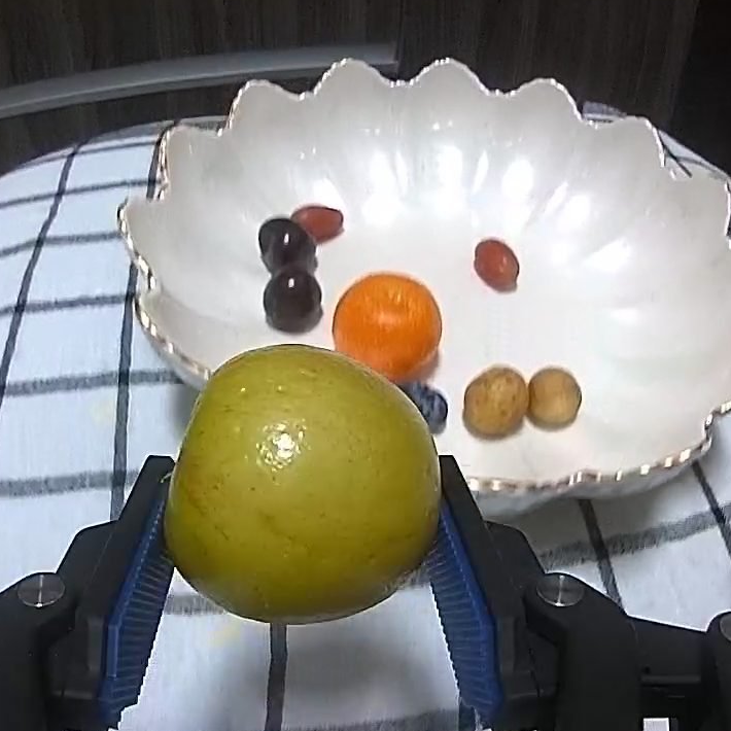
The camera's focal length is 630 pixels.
Which way should the white scalloped bowl seen at [640, 294] slide to get closer to the centre of the photo, right or left?
left
Someone says the blueberry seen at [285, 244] is farther from the camera than the green fruit seen at [303, 490]. Are they right?
yes
Under the rule 'ignore the green fruit seen at [303, 490] unless it is the farther of it and the blueberry from the lens', is the green fruit seen at [303, 490] ignored?
yes
